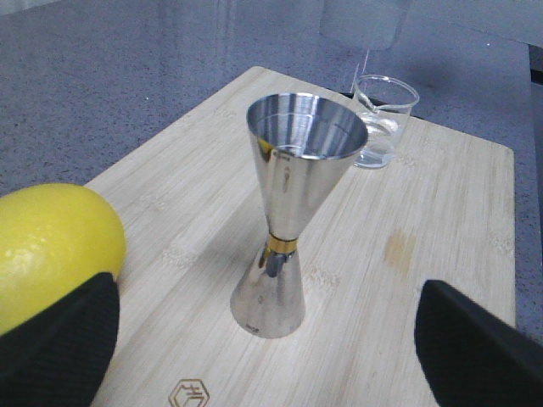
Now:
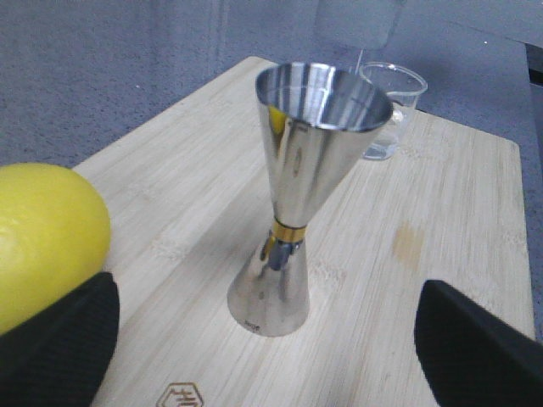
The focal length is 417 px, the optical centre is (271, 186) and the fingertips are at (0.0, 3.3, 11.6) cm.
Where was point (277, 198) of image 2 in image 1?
[269, 215]
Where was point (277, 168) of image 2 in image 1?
[268, 189]
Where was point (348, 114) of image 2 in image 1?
[331, 138]
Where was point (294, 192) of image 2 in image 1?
[284, 210]
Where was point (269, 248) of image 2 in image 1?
[265, 257]
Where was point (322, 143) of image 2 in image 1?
[306, 169]
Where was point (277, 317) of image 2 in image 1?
[275, 320]
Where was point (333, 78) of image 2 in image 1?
[317, 105]
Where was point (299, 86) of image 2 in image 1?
[287, 113]
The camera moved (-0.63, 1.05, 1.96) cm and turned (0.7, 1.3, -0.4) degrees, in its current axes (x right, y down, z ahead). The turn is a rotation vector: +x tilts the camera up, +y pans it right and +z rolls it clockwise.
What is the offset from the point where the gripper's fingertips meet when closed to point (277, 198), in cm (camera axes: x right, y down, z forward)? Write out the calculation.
Match in image 1: (269, 215)
Lens distortion: small
Without the rotation = (269, 215) rotated by (-0.7, -1.3, 0.4) degrees = (259, 220)
Shift in y = 220 − 198 = 22 px
Pixels from centre = 220 − 186 = 34 px
Depth = (focal length × move down − pixels from centre × move ahead) ÷ shift = (417 × 1.05 − 34 × 1.96) ÷ 22 = (437.85 − 66.64) ÷ 22 = 371.21 ÷ 22 = 16.9 cm
Right of the camera = (x − centre x) × depth ÷ focal length = (277 − 271) × 16.9 ÷ 417 = 0.2 cm
Down from the camera = (y − centre y) × depth ÷ focal length = (198 − 186) × 16.9 ÷ 417 = 0.5 cm
From the fingertips = (right, down, depth) − fingertips = (0.2, 0.5, 16.9) − (0.0, 3.3, 11.6) = (0.2, -2.8, 5.3) cm
If I closed now, would that point be between the fingertips? no
